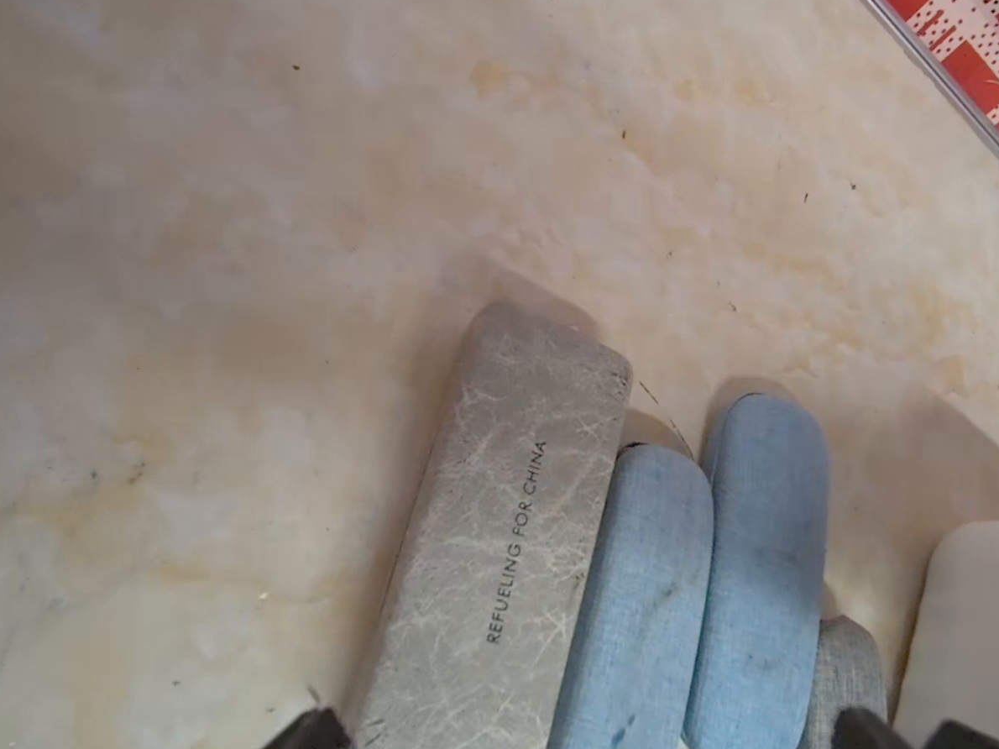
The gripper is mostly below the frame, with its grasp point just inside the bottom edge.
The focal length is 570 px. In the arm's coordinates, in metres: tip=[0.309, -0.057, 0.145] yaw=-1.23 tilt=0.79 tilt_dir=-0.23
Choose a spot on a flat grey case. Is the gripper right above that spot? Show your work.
Flat grey case: pixel (490, 587)
Spot straight below the gripper: (431, 642)
Gap right in the picture ≈ 0.019 m
Gap up in the picture ≈ 0.015 m
Picture right, in the arm's axes = (cos(yaw), sin(yaw)) = (cos(-1.23), sin(-1.23)) = (0.334, -0.942)
Picture up, in the arm's axes = (-sin(yaw), cos(yaw)) = (0.942, 0.334)
Move = gap right * picture right + gap up * picture up = 0.019 * (0.334, -0.942) + 0.015 * (0.942, 0.334) = (0.020, -0.013) m
Target = tip + move = (0.309, -0.057) + (0.020, -0.013) = (0.329, -0.070) m
Length of the move = sqrt(0.020^2 + (-0.013)^2) = 0.024 m
Lined up (within 0.02 m)? 0.024 >= 0.02, so no
